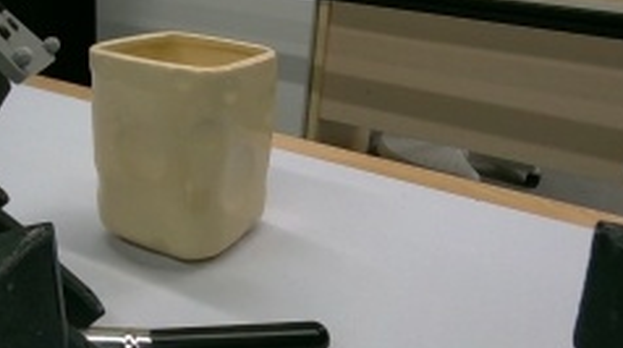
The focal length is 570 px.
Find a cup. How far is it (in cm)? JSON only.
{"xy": [181, 85], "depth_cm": 26.8}
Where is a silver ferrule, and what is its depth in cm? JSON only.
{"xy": [124, 344], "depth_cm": 23.2}
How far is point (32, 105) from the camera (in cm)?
55.7
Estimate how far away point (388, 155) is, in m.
2.03
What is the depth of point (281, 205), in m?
0.40
